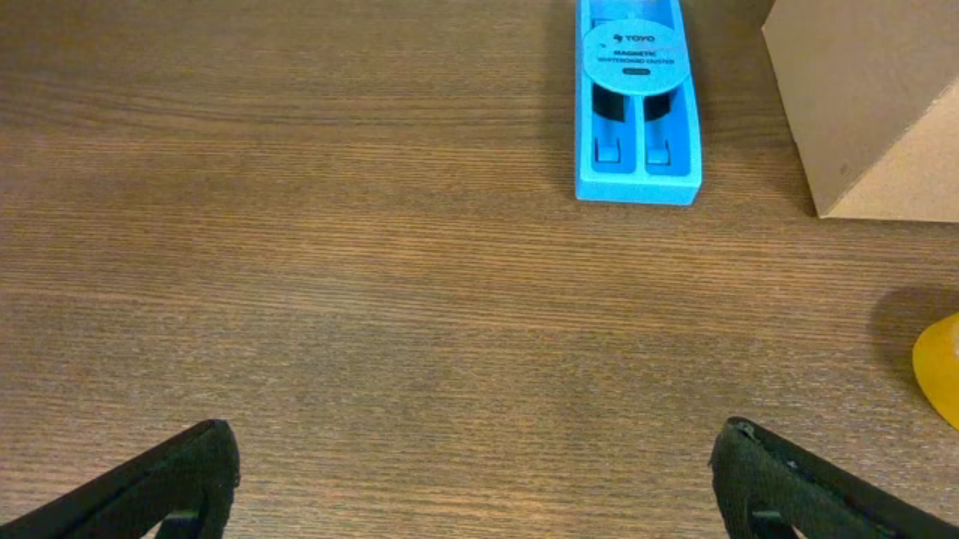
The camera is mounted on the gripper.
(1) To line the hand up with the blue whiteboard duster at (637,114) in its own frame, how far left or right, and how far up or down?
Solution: You'd move 7.2 centimetres right and 3.9 centimetres up.
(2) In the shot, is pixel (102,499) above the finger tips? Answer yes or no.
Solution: No.
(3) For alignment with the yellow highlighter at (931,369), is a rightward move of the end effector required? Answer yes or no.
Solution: yes
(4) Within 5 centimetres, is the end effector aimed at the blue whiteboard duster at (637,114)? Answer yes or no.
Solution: no
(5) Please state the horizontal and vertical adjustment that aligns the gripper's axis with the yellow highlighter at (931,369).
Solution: Move the gripper 16.3 centimetres right and 3.6 centimetres down.
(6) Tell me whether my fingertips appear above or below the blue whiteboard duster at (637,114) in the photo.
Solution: The fingertips appear below the blue whiteboard duster at (637,114) in the photo.
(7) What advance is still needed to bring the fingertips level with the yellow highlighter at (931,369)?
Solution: 7.0 centimetres forward.
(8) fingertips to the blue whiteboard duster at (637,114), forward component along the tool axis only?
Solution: 16.0 centimetres in the pointing direction.
